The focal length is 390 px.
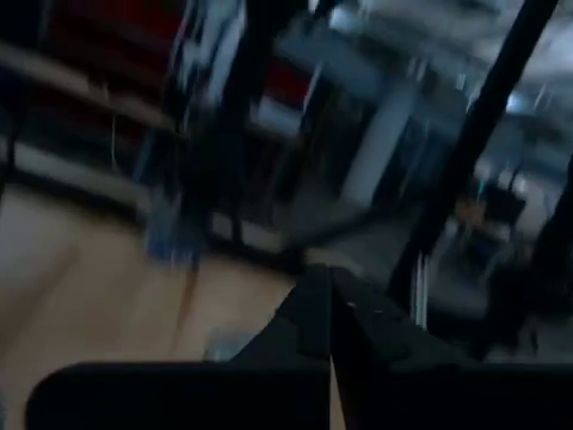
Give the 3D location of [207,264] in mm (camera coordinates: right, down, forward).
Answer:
(-113, 71, 557)

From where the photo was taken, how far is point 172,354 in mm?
352

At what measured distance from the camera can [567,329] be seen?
347.0 cm

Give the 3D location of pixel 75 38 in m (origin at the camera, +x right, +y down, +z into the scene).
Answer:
(-1.622, -1.357, 3.016)

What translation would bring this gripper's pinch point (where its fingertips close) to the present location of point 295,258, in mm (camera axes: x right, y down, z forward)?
(1, 50, 516)

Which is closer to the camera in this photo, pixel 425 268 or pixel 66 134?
pixel 425 268

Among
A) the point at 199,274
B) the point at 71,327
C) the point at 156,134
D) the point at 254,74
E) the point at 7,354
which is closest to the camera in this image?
the point at 7,354

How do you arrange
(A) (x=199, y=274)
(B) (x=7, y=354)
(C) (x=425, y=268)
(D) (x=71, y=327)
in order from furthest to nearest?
1. (C) (x=425, y=268)
2. (A) (x=199, y=274)
3. (D) (x=71, y=327)
4. (B) (x=7, y=354)

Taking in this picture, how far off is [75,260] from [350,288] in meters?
0.433

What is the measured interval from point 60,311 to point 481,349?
26.59 inches

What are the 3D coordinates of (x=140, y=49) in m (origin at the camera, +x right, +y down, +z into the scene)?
(-1.142, -1.293, 3.054)

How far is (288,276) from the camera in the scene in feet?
2.038

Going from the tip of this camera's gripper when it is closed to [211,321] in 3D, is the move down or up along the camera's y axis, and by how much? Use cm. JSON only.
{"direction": "down", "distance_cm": 9.8}

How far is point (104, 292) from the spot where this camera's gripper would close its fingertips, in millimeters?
361

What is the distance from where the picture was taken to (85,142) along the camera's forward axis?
319.4 centimetres

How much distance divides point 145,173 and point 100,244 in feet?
9.509

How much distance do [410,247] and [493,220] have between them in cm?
415.1

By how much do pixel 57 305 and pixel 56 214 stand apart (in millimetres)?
213

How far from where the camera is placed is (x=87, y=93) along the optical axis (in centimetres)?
287.7

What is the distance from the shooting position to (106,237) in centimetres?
51.9

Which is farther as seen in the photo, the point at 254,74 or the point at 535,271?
the point at 535,271

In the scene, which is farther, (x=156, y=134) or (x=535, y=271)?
(x=156, y=134)

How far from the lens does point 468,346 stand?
68.0cm

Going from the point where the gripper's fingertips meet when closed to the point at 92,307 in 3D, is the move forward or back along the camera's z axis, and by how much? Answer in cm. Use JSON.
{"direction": "forward", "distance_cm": 26.3}

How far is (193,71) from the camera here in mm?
2574

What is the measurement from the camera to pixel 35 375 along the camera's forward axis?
0.907ft

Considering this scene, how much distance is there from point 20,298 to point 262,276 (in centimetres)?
31.8
